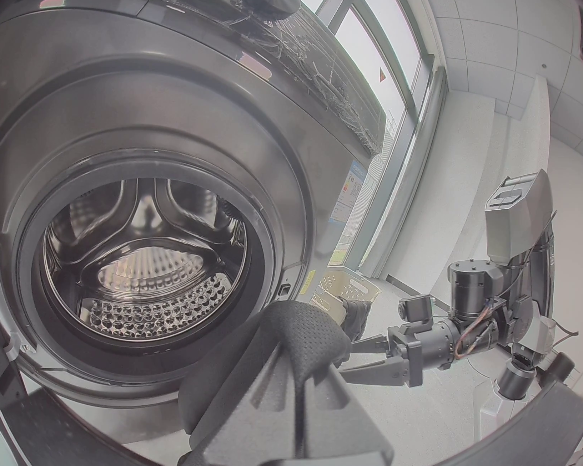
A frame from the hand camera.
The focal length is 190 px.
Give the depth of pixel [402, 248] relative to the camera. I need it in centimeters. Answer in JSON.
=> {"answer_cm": 197.3}
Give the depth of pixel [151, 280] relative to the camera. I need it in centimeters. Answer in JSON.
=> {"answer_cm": 41.5}
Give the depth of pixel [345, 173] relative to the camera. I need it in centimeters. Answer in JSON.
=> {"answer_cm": 28.2}
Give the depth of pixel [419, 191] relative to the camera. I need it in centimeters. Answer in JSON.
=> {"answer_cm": 181.5}
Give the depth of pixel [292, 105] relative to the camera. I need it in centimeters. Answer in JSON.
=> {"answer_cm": 17.2}
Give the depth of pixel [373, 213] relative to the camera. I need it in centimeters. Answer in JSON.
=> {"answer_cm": 181.7}
